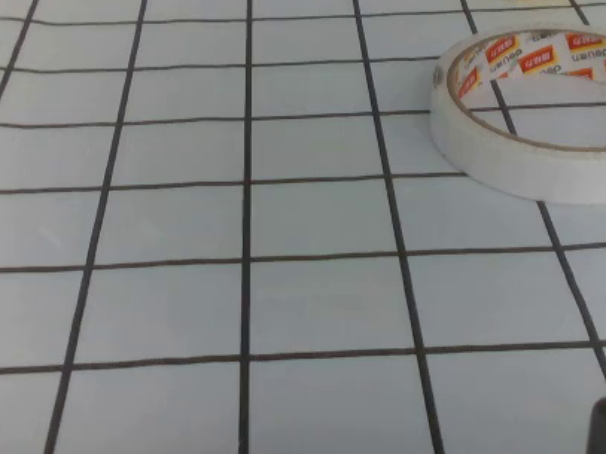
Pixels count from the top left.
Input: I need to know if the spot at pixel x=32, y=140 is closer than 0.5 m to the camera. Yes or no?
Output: yes
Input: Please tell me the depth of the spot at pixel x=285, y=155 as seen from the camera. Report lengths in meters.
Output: The spot at pixel x=285, y=155 sits about 0.337 m away.
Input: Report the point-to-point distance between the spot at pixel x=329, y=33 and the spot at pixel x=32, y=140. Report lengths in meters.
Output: The distance is about 0.143 m.
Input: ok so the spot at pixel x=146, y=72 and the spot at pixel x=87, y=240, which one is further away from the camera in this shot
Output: The spot at pixel x=146, y=72 is deeper.
